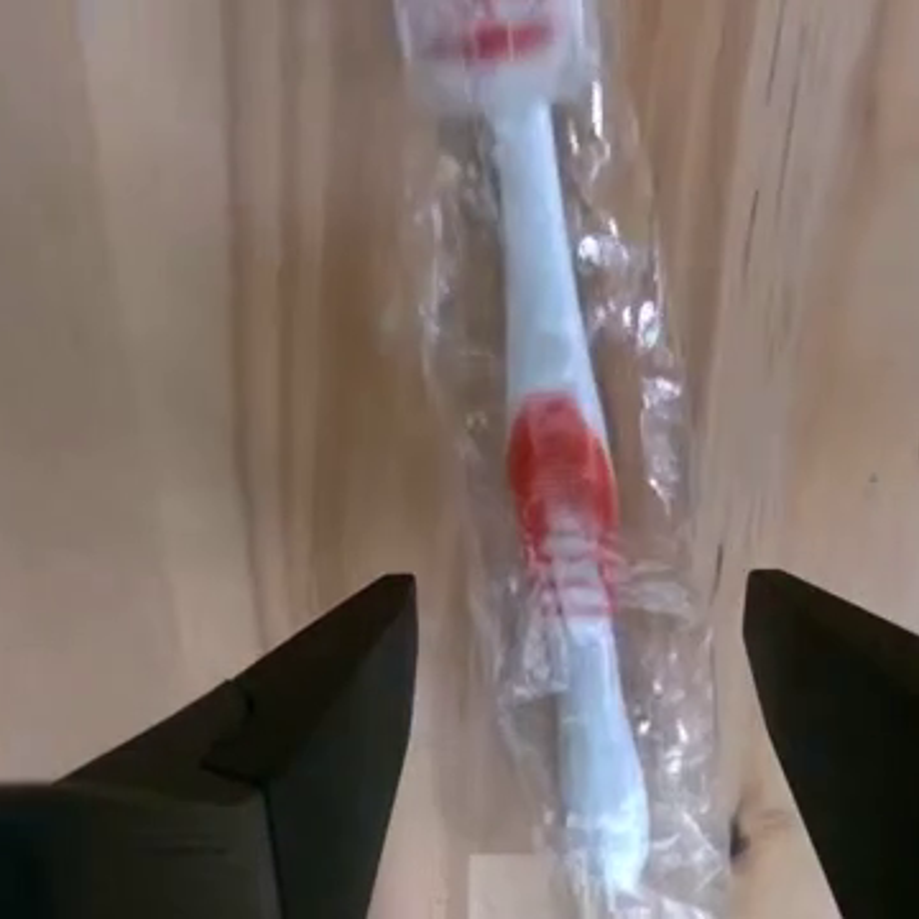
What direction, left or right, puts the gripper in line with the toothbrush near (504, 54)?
left
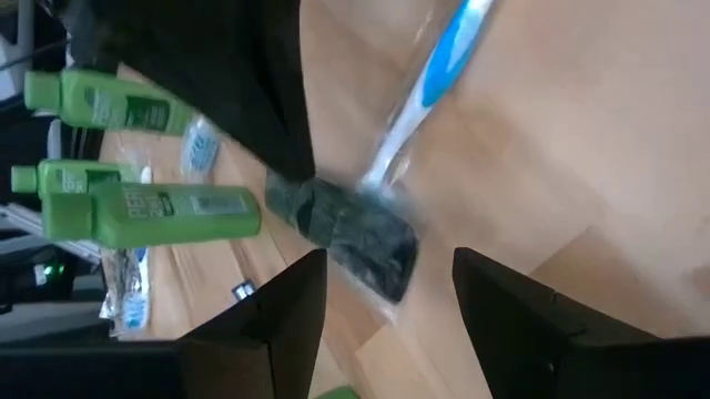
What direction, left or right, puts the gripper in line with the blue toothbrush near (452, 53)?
right
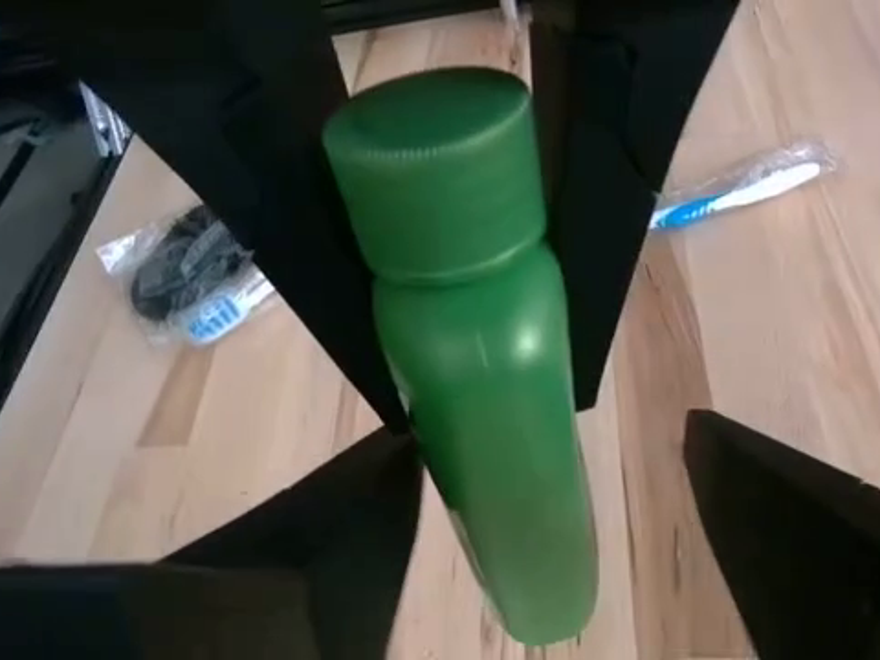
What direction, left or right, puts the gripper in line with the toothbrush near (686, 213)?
right
